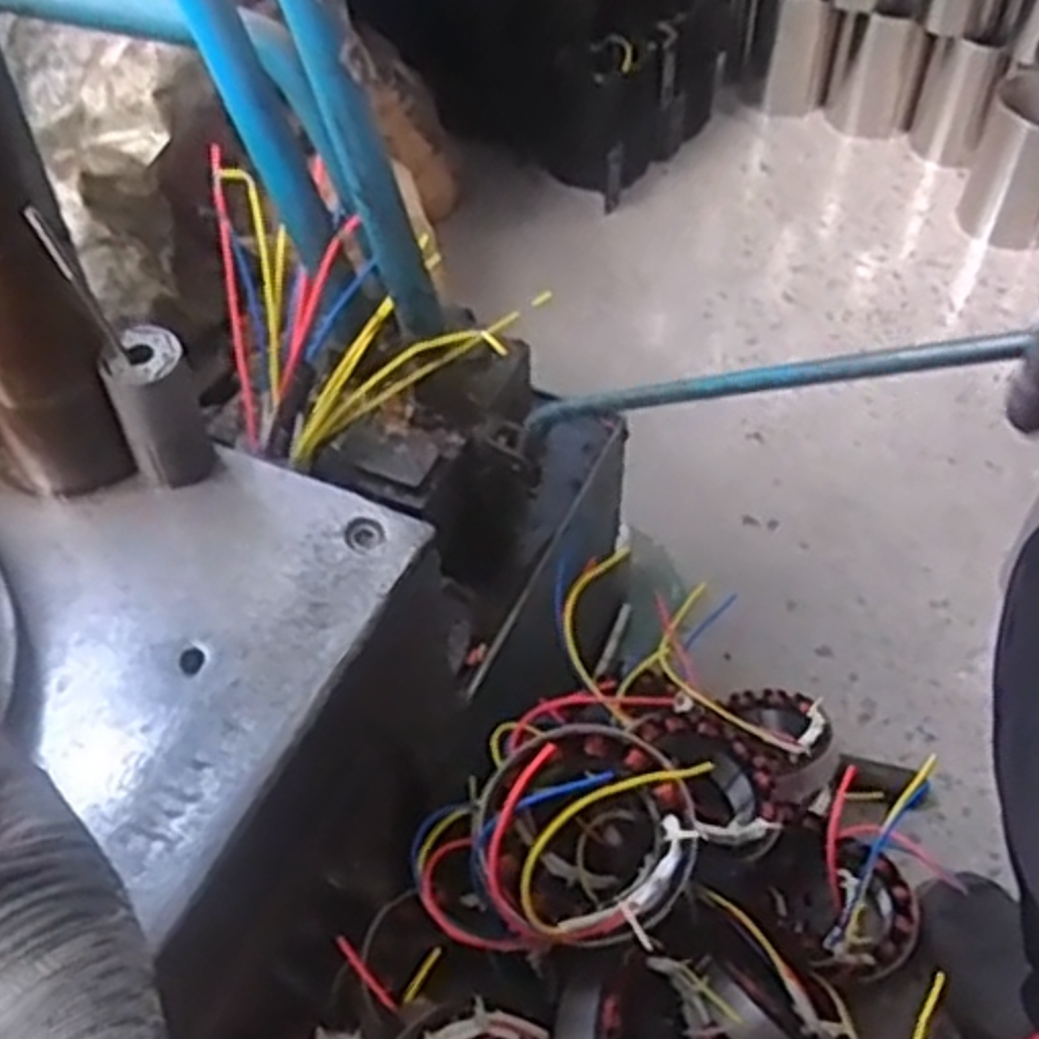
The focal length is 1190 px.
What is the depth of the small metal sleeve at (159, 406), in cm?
57.1
